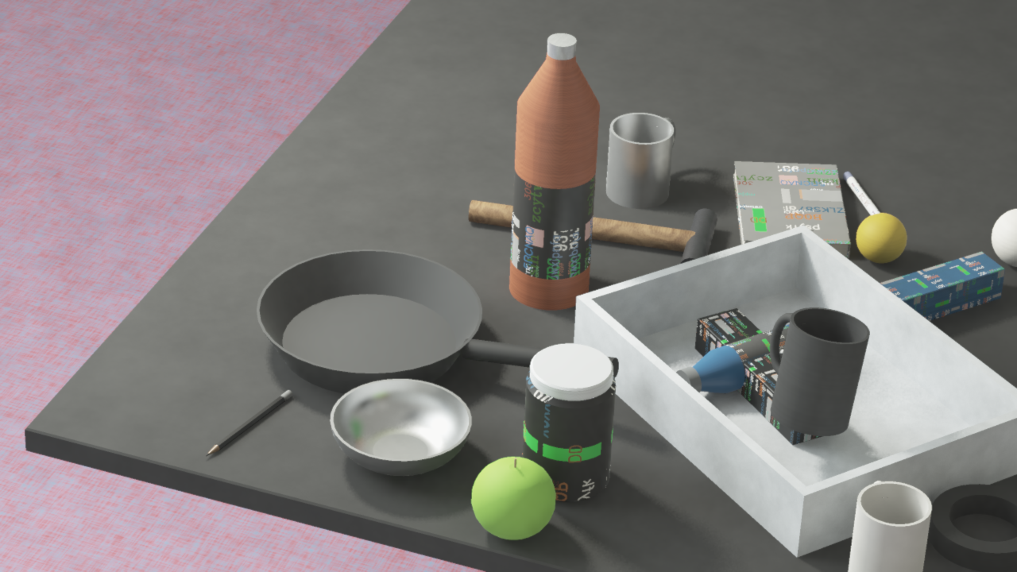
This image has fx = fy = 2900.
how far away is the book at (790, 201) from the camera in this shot about 3.4 m
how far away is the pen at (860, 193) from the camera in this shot about 3.4 m
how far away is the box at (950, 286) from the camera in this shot about 3.2 m
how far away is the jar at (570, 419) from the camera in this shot about 2.8 m
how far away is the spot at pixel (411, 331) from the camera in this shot about 3.1 m
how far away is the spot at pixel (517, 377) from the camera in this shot about 3.1 m
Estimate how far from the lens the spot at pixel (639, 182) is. about 3.4 m
